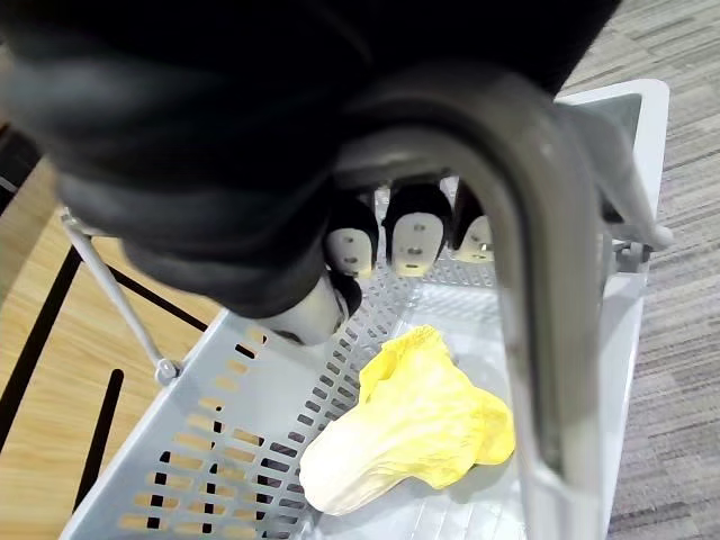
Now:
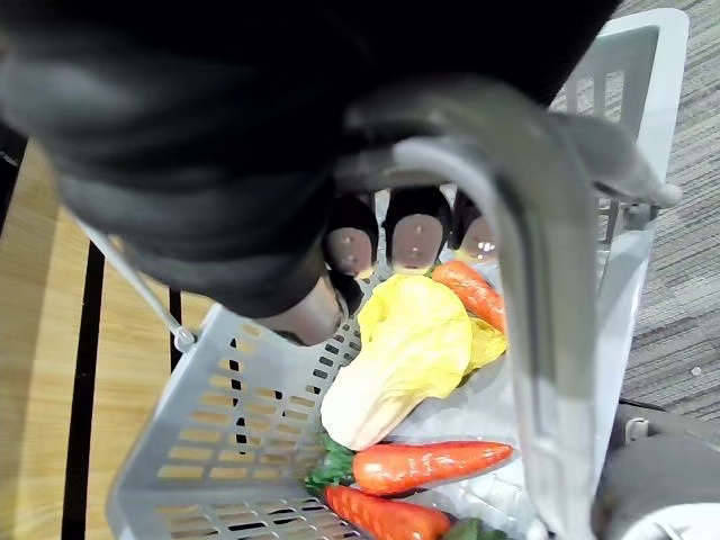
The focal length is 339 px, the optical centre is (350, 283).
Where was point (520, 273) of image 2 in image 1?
on the gripper
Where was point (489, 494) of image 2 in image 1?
out of view
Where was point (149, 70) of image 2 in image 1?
on the gripper
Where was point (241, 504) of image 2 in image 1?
out of view
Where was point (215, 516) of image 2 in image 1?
out of view
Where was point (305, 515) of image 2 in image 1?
out of view
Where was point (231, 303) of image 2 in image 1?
on the gripper
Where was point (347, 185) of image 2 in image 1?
on the gripper
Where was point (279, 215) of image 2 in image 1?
on the gripper
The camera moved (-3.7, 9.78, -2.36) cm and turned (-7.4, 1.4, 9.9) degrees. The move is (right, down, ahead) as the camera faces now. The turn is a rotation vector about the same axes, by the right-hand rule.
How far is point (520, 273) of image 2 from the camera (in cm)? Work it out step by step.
Same point in image 1: it moves with the camera, so can't triangulate
Depth by eye ~ 5.7 cm
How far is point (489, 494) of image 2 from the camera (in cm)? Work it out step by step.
Same point in image 1: out of view, so can't triangulate
Depth by eye ~ 25.9 cm
